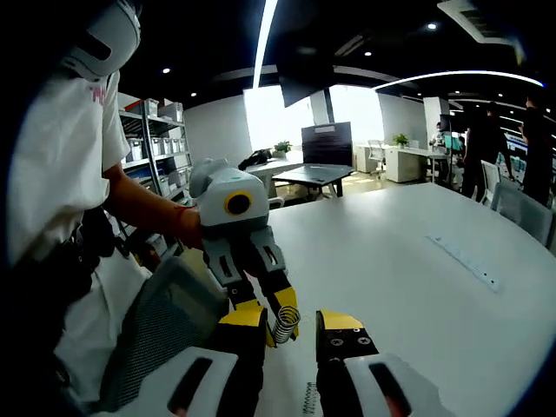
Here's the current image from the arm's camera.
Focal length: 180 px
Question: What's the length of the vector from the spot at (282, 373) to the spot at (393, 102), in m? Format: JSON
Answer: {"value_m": 6.04}

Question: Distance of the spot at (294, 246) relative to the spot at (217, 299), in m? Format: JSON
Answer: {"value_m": 0.26}

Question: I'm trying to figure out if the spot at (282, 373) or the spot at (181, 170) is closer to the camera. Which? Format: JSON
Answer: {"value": "spot at (282, 373)"}

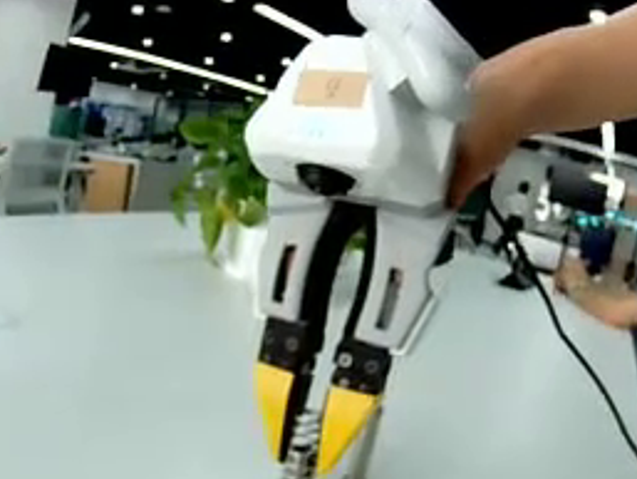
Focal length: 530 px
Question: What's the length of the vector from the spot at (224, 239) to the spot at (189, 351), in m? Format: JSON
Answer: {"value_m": 0.34}

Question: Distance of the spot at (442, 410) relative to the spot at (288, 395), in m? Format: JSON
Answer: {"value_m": 0.26}

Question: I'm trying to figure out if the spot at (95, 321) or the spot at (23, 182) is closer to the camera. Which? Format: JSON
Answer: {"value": "spot at (95, 321)"}

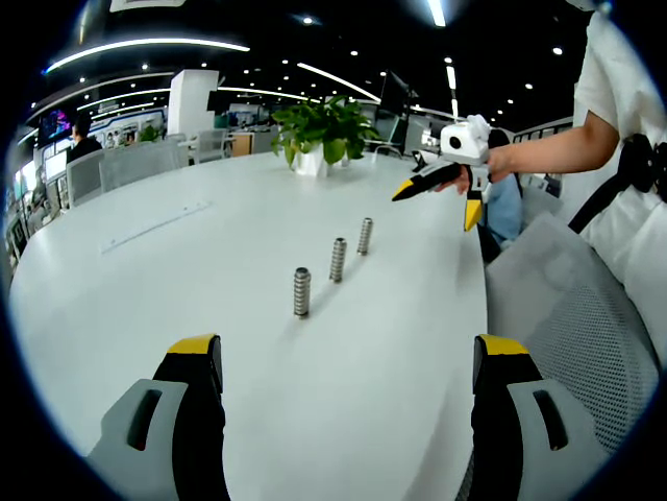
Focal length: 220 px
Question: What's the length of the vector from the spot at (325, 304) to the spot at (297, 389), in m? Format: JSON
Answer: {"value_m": 0.11}

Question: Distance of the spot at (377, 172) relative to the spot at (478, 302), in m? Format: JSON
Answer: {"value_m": 0.84}

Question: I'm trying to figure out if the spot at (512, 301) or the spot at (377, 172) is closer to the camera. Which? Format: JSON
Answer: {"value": "spot at (512, 301)"}

